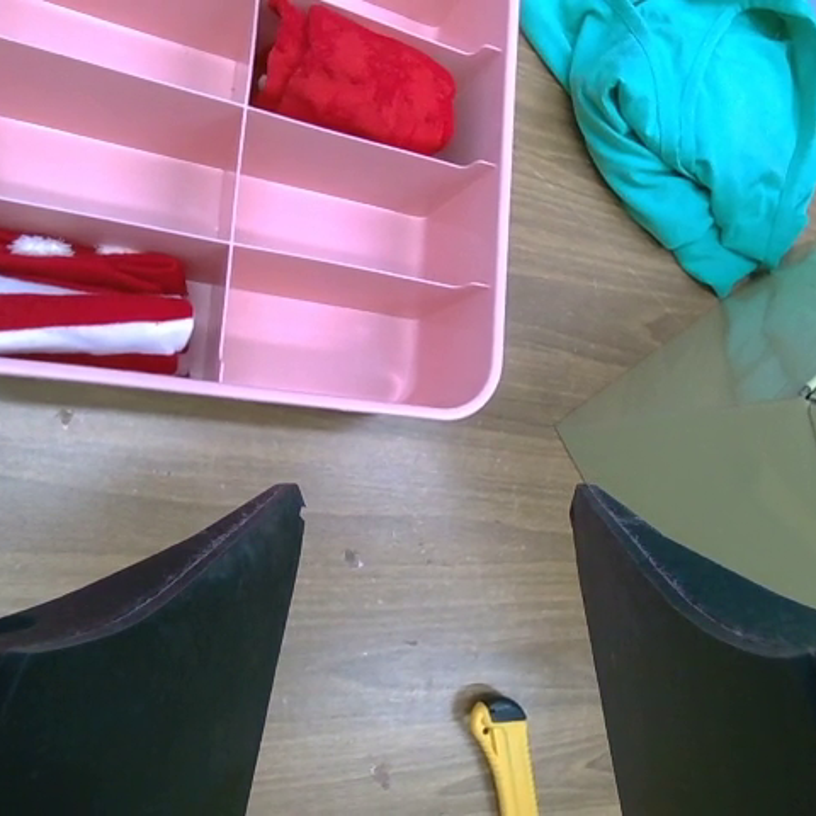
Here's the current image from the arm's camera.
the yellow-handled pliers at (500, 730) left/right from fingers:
28 millimetres to the right
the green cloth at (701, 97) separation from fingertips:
388 millimetres
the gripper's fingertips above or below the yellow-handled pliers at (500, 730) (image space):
above
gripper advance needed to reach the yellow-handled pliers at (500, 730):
19 millimetres
